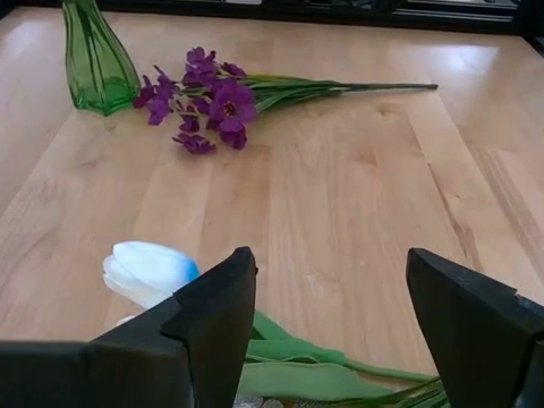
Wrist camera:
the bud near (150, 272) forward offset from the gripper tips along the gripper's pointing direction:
6.2 cm
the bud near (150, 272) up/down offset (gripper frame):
3.6 cm down
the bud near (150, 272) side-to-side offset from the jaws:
8.3 cm left
